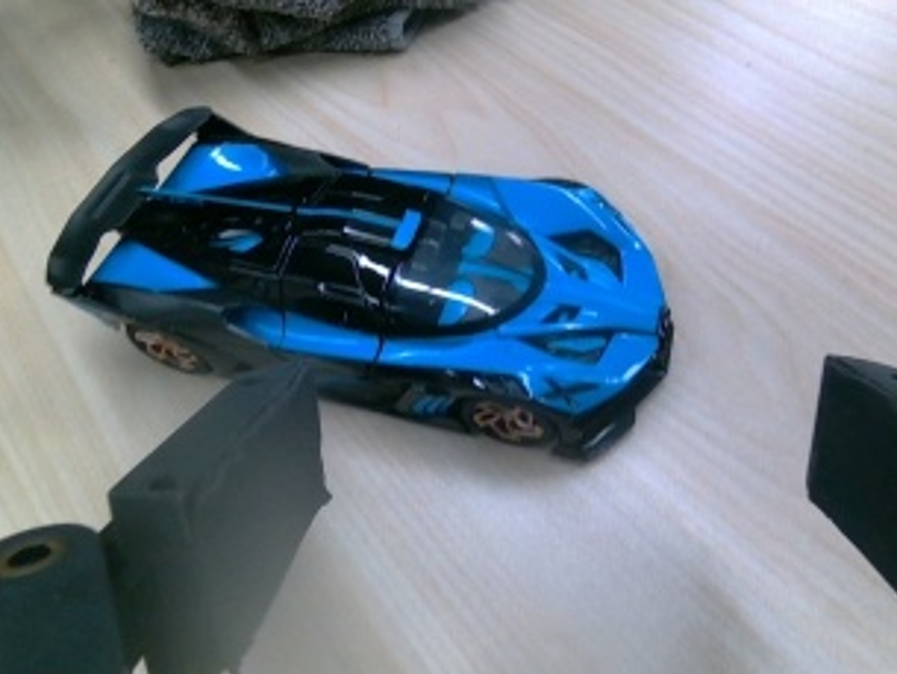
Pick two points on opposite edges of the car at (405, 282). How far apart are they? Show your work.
Actual span ≈ 15.4 cm
Edge pixels: (77, 210), (672, 341)
Span in the image = √((672 - 77)² + (341 - 210)²) = 609 px
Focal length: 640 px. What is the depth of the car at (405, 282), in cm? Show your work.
Depth = focal length · actual span / span in the image = 640 · 15.4 / 609 = 16.2 cm
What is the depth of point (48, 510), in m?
0.15
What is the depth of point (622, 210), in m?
0.19
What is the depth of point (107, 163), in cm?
22.6
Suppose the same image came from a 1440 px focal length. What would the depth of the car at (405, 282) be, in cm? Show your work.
Depth = focal length · actual span / span in the image = 1440 · 15.4 / 609 = 36.4 cm
